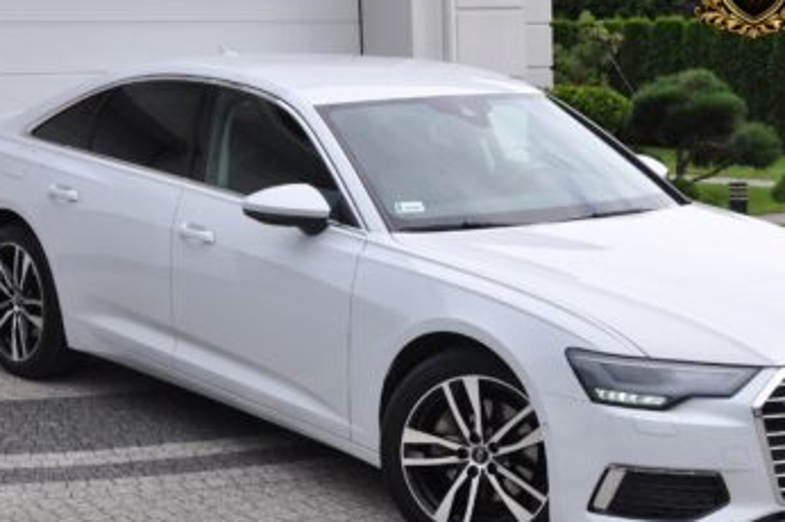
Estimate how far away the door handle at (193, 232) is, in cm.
593.0
